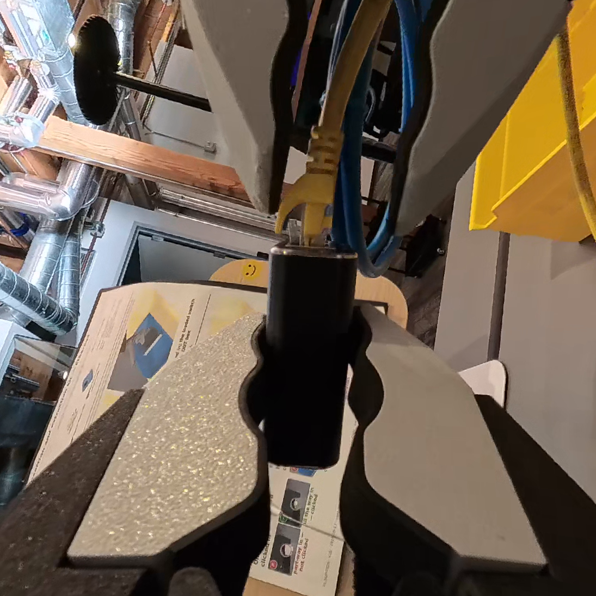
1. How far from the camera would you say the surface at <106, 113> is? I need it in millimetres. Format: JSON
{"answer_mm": 2116}
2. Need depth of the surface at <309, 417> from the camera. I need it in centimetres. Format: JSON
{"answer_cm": 11.1}
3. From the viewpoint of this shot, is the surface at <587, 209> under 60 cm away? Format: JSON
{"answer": true}
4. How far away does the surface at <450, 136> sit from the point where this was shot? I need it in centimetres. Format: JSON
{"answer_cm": 9.9}
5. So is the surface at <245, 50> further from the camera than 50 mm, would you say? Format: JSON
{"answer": true}
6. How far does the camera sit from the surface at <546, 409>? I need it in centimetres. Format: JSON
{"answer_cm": 38.1}
